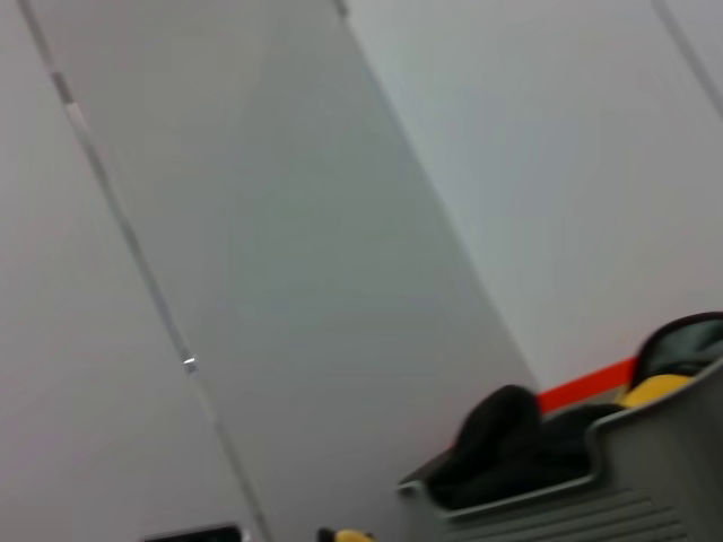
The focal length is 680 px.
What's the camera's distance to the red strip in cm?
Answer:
79.3
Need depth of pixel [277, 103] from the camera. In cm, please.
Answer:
94.4
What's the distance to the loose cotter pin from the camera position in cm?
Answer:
Loose cotter pin not found
